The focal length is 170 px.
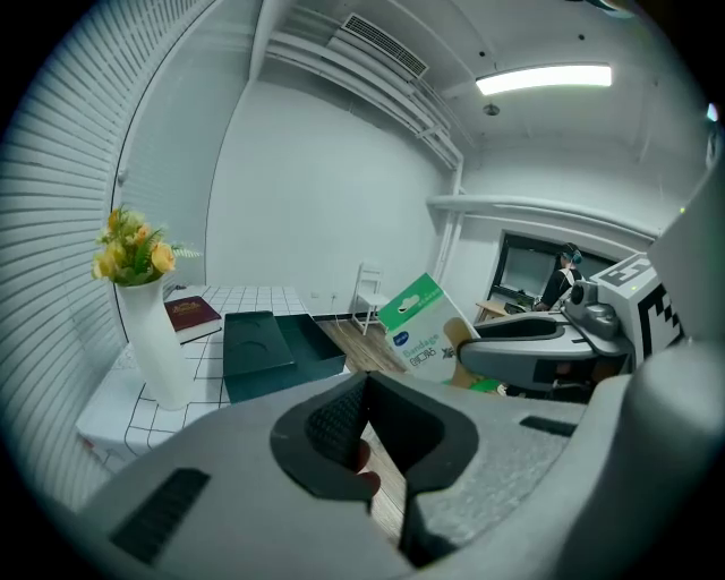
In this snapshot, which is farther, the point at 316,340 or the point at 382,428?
the point at 316,340

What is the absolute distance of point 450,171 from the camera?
8.193 feet

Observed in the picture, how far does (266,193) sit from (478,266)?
2978 millimetres

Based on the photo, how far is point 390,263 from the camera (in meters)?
2.478

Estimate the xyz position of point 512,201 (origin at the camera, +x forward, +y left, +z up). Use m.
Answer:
(1.494, -1.739, 1.042)

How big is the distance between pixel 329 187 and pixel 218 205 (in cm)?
111.9

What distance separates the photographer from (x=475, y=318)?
245.4 centimetres

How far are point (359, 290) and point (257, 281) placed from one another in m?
1.275

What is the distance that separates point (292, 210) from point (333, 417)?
6.168ft

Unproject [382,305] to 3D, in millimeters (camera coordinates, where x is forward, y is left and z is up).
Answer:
(2086, -226, -191)

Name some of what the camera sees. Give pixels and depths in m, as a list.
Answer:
- white chair (368, 298): 2.219 m
- open box (272, 351): 0.335 m

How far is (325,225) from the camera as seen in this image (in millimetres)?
1818

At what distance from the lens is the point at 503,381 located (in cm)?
10.0

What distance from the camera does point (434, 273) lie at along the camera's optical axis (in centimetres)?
285.6

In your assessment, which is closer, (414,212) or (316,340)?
(316,340)

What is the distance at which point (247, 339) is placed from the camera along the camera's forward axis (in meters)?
0.349

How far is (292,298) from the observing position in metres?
0.814

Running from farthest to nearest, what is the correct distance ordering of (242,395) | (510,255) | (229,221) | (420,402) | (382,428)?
(510,255)
(229,221)
(242,395)
(382,428)
(420,402)
